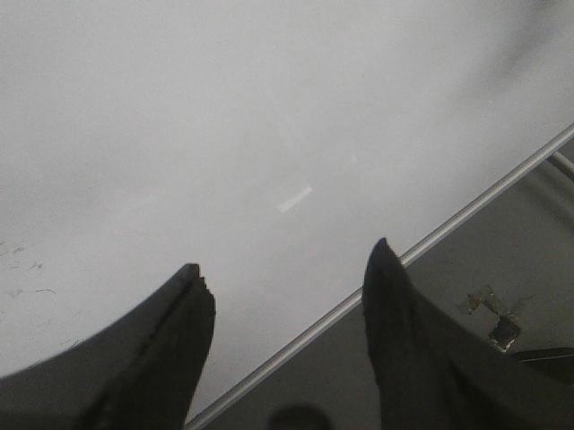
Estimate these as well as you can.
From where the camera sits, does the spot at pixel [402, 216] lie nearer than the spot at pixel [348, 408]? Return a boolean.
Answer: True
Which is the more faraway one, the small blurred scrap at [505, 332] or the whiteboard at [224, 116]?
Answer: The small blurred scrap.
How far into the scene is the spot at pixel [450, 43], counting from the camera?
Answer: 37.9 cm.
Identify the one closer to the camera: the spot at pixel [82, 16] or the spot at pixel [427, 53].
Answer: The spot at pixel [82, 16].
